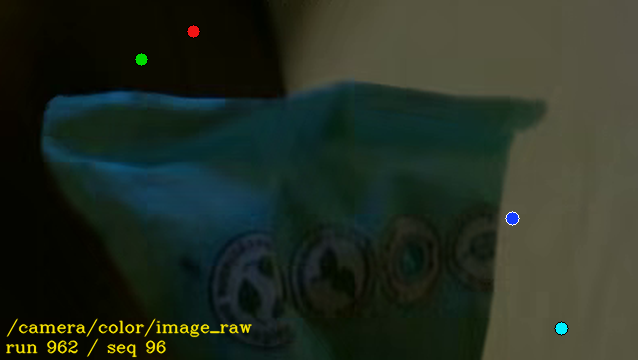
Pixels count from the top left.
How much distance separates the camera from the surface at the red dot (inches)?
8.4 inches
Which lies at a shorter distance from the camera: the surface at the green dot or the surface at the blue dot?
the surface at the green dot
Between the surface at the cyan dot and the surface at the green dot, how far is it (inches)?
9.3 inches
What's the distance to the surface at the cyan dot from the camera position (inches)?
10.9 inches
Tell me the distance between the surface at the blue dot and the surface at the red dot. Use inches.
6.4 inches
